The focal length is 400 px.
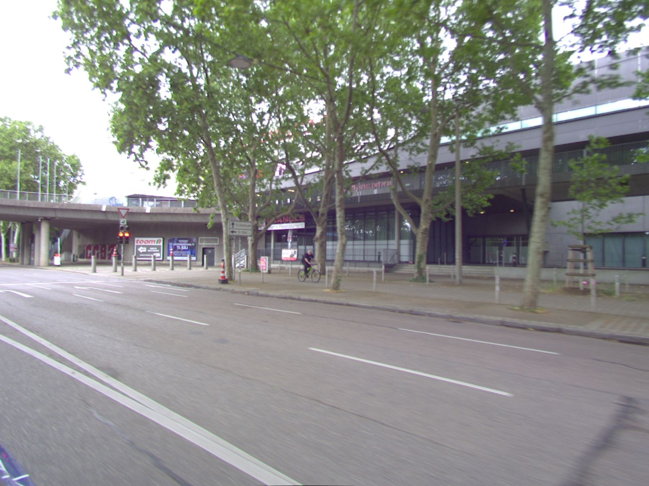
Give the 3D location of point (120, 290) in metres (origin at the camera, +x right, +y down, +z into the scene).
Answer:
(-9.94, 2.25, 19.35)

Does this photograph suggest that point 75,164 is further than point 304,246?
Yes

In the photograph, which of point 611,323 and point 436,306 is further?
point 436,306

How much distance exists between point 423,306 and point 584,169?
9948mm

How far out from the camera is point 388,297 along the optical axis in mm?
16239

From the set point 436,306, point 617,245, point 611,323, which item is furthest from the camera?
point 617,245

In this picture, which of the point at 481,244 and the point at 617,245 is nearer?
the point at 617,245

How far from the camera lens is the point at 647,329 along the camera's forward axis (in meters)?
9.70

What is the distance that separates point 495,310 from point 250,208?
78.5 ft

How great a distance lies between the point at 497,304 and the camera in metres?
13.8

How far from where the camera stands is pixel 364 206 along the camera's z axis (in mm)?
33134

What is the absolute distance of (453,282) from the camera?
24.2 meters

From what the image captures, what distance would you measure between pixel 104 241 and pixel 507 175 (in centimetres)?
5075

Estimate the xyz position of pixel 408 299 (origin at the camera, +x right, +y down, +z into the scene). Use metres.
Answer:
(3.18, 2.09, 15.58)

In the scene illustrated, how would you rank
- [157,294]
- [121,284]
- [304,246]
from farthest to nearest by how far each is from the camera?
[304,246] > [121,284] > [157,294]

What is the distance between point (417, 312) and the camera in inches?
477

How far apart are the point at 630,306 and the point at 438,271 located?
51.9ft

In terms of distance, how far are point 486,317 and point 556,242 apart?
26.9m

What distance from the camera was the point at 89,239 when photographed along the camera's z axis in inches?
2296

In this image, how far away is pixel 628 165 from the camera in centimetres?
2084

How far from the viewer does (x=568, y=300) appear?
49.8 feet

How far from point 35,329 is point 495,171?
2447 centimetres

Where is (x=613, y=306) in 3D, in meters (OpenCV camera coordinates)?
(9.31, 2.01, 13.47)
